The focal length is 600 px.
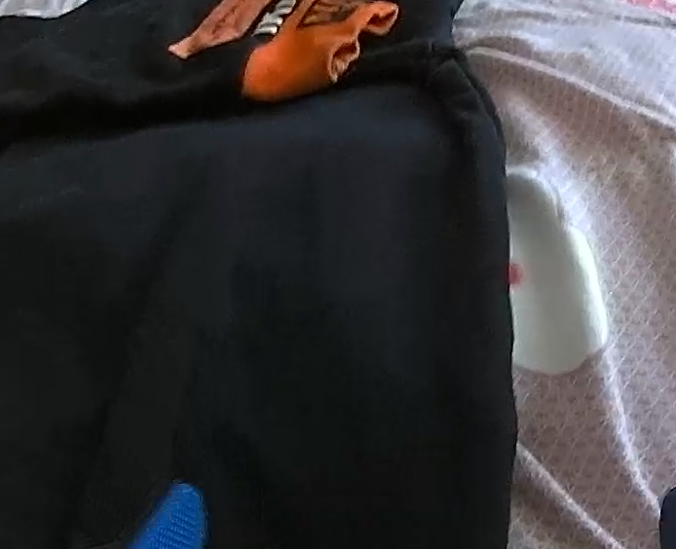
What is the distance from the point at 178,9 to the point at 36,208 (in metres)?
0.185

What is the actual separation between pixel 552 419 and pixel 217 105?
205mm

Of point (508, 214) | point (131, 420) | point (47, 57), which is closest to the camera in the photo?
point (131, 420)

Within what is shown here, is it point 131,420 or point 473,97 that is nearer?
point 131,420

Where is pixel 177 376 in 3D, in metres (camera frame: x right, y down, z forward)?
(-0.049, 0.030, 0.176)

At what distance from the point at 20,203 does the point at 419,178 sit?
0.182 metres

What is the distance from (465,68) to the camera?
245 millimetres

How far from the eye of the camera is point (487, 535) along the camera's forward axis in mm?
137

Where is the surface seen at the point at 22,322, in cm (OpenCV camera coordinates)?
(-12.4, 1.6, 21.1)

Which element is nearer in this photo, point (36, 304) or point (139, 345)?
point (139, 345)

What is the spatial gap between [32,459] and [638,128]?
0.822ft

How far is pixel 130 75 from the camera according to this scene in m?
0.308

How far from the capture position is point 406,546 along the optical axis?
14.1 cm

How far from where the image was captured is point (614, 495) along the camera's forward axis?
141mm

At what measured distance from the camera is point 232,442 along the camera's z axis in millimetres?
165

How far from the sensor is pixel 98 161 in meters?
0.259

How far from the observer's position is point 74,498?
0.544 ft

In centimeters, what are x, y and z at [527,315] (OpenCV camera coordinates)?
(5.6, 1.2, 17.1)

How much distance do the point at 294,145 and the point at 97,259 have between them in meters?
0.087

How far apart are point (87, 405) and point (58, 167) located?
0.441ft

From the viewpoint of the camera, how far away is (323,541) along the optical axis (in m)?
0.147

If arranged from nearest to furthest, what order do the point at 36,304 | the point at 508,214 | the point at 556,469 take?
the point at 556,469 → the point at 508,214 → the point at 36,304

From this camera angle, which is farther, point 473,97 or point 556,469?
point 473,97
